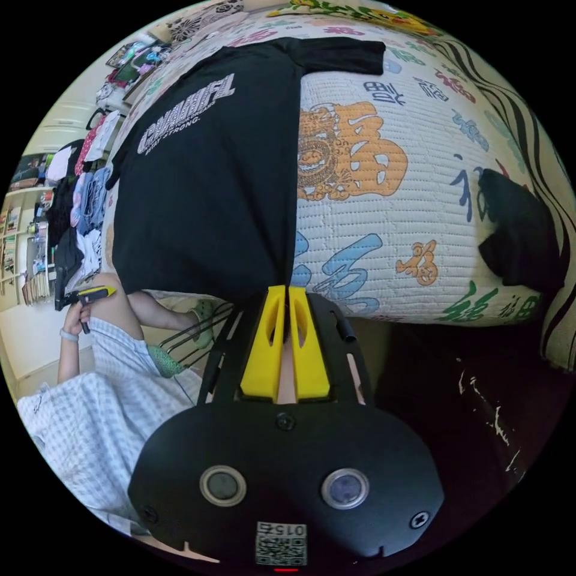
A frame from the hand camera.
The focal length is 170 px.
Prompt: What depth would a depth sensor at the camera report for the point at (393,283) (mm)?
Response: 193 mm

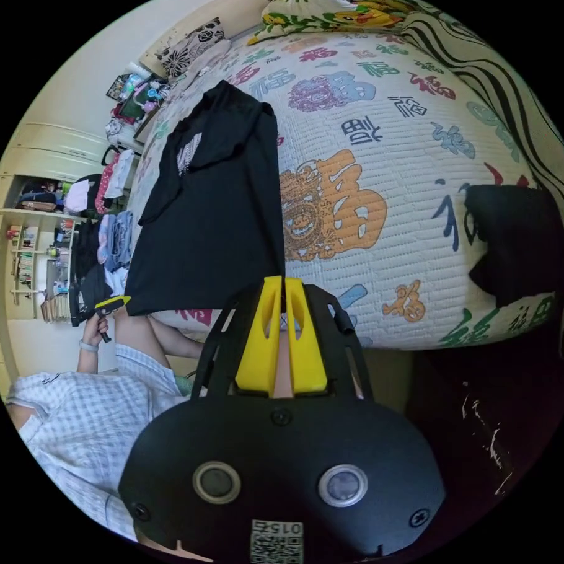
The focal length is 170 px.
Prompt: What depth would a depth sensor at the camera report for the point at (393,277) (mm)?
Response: 206 mm

